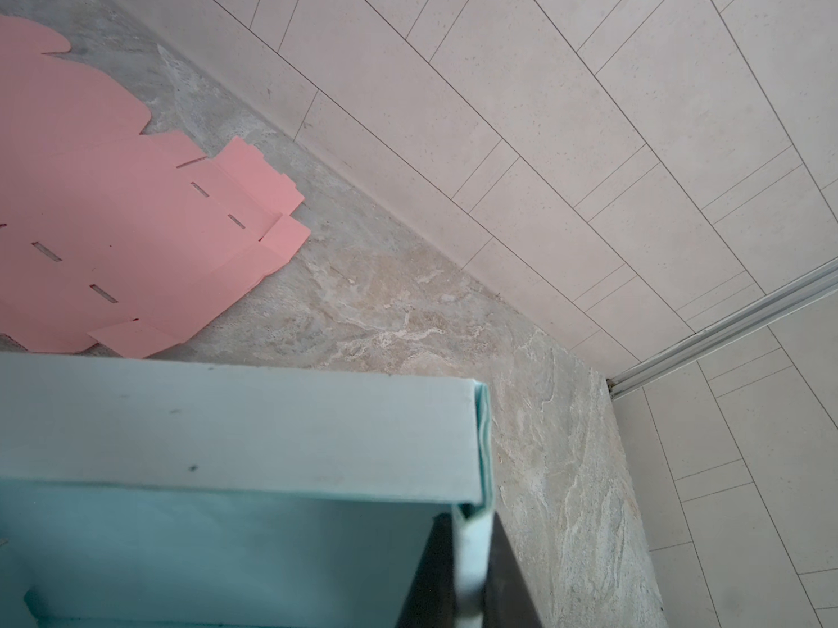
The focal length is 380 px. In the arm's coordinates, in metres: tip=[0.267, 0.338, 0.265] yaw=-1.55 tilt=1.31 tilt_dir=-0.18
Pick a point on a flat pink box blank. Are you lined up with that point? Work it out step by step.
Flat pink box blank: pixel (86, 217)
Where the gripper would land if it went straight down: below the image
Gap right in the image ≈ -0.202 m
Gap up in the image ≈ 0.247 m
Image right, in the arm's axes = (cos(yaw), sin(yaw)) = (cos(-1.55), sin(-1.55)) = (0.021, -1.000)
Image up, in the arm's axes = (-sin(yaw), cos(yaw)) = (1.000, 0.021)
Move = gap right × image right + gap up × image up = -0.202 × (0.021, -1.000) + 0.247 × (1.000, 0.021) = (0.243, 0.207) m
New position = tip + move = (0.267, 0.338) + (0.243, 0.207) = (0.510, 0.545) m
Distance to move = √(0.243² + 0.207²) = 0.319 m
Lined up (within 0.02 m)? 0.319 ≥ 0.02, so no
